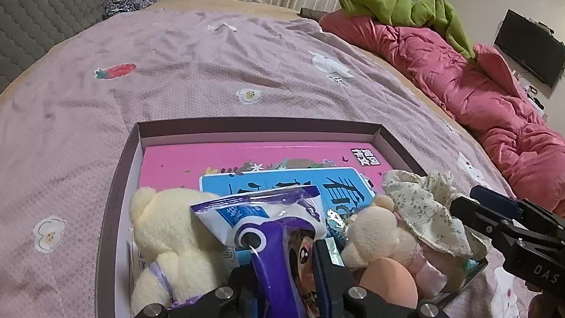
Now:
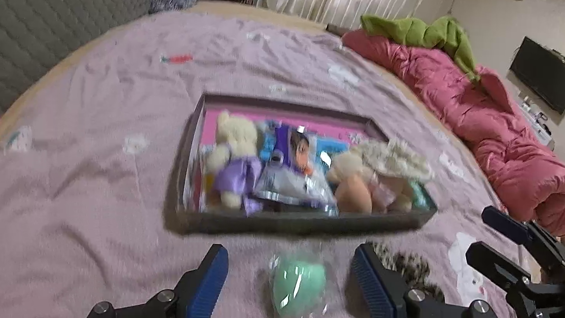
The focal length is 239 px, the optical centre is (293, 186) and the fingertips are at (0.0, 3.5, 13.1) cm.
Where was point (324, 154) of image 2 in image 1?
[332, 213]
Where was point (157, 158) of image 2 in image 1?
[76, 256]
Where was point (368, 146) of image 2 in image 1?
[402, 190]
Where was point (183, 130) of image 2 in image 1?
[107, 198]
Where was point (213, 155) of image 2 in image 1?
[137, 290]
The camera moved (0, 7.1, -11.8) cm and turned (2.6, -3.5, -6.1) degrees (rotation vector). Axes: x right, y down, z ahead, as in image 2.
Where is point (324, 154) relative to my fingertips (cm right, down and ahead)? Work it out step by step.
Same point in image 1: (332, 213)
Lens distortion: small
Without the rotation = (332, 213) rotated by (-2.6, 3.5, 6.1) degrees = (344, 229)
Parallax in y = 229 - 154 = 75 px
Pixels from centre = 229 - 186 = 43 px
Depth = (focal length * move down - pixels from centre * move ahead) / parallax = (239 * 7.1 - 43 * (-11.8)) / 75 = (1696.9 - (-507.4)) / 75 = 2204.3 / 75 = 29.4 cm
Right of the camera = (x - centre x) * depth / focal length = (324 - 293) * 29.4 / 239 = 3.8 cm
Down from the camera = (y - centre y) * depth / focal length = (154 - 186) * 29.4 / 239 = -3.9 cm
Offset = (right, down, depth) - fingertips = (3.8, -3.9, 29.4) - (0.0, 3.5, 13.1) = (3.8, -7.4, 16.3) cm
Between the fingers? no
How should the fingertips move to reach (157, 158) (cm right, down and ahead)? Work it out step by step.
Same point in image 1: (76, 256)
Lens distortion: too large to triangulate
Estimated depth ~ 23.8 cm
Right of the camera ~ -15.4 cm
Down from the camera ~ -3.1 cm
Offset = (right, down, depth) - fingertips = (-15.4, -3.1, 23.8) - (0.0, 3.5, 13.1) = (-15.4, -6.6, 10.7) cm
Between the fingers? no
